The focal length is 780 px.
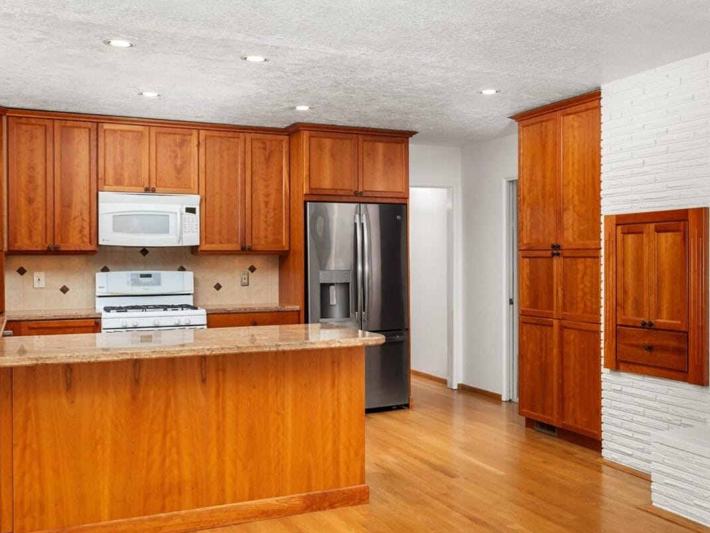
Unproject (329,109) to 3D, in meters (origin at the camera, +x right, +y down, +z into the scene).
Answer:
(-0.19, -1.17, 5.91)

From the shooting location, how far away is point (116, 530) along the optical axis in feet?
12.5

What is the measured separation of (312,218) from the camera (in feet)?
21.5

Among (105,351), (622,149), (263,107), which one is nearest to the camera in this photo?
(105,351)

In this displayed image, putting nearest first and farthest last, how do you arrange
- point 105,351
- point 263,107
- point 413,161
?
1. point 105,351
2. point 263,107
3. point 413,161

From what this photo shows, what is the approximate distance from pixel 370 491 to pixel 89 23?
9.29ft

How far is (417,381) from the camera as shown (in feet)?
27.6

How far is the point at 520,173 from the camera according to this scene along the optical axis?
19.3 ft

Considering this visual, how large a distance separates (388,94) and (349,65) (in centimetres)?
79

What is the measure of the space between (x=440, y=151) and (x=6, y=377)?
16.5 feet

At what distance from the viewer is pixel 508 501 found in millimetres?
4163

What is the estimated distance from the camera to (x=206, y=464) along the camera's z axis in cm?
400

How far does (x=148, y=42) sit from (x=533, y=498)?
316cm

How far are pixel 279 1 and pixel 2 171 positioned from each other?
350cm

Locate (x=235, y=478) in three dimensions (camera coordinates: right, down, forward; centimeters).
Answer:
(-60, 108, 405)

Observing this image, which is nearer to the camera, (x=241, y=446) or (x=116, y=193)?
(x=241, y=446)

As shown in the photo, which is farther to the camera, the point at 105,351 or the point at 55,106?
the point at 55,106

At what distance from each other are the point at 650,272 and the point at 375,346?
9.11ft

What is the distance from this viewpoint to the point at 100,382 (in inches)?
151

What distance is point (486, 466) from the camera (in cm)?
488

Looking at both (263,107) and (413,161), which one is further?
(413,161)

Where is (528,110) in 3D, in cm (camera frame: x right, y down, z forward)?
(130, -116, 572)

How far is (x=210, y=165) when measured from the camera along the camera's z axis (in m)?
6.63
